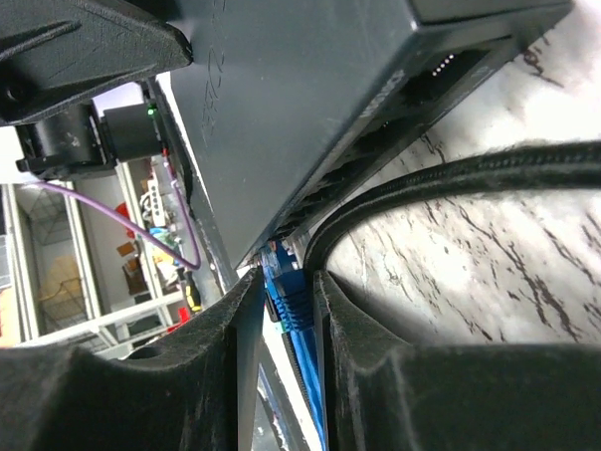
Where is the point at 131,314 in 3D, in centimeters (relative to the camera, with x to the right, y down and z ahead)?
(-86.1, 45.2, 198.9)

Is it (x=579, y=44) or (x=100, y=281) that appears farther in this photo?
(x=100, y=281)

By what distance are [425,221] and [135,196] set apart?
8.583 feet

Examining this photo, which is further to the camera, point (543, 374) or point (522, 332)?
point (522, 332)

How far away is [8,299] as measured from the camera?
2.023 m

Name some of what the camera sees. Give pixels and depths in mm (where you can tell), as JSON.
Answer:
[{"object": "blue plug", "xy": [290, 295], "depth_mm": 143}, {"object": "switch", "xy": [311, 74], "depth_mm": 61}, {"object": "black cable", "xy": [461, 179]}]

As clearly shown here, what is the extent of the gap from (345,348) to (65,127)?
428 millimetres

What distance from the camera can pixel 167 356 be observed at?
7.0cm

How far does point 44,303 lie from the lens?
2.074 m

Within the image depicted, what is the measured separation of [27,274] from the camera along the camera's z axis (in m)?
2.103

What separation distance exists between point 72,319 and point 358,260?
2.415m

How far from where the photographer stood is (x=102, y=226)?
2441mm

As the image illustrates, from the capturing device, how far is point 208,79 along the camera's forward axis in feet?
0.415

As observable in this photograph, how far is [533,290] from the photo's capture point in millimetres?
65

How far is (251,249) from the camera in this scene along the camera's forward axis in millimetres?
143

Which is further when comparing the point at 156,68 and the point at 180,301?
the point at 180,301

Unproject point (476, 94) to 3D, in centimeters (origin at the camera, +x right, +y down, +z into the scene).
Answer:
(2.9, -2.2, 6.4)

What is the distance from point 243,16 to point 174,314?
2.248 m
